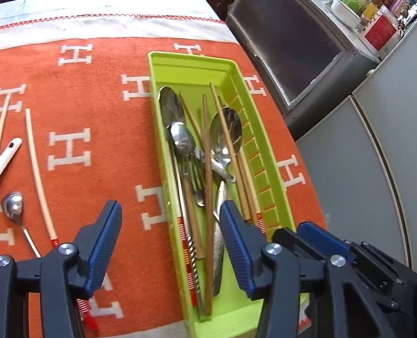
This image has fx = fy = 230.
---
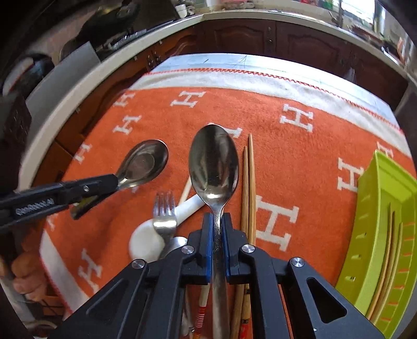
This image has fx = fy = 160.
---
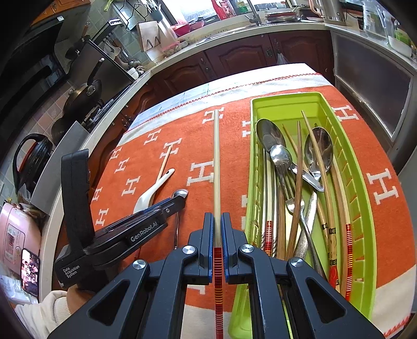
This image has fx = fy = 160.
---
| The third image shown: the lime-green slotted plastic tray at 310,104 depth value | 0.204 m |
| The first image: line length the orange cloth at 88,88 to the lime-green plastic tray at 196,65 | 0.138 m |
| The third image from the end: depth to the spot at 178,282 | 0.185 m |
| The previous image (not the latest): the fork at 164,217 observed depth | 0.137 m |
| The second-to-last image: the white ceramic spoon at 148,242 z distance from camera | 0.128 m |
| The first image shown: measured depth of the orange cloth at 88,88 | 0.235 m |
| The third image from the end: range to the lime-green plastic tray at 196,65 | 0.268 m |
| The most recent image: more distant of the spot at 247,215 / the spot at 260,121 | the spot at 260,121 |
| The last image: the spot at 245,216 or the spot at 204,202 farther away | the spot at 204,202 |
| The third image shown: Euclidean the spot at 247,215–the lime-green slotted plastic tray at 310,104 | 0.207 m |
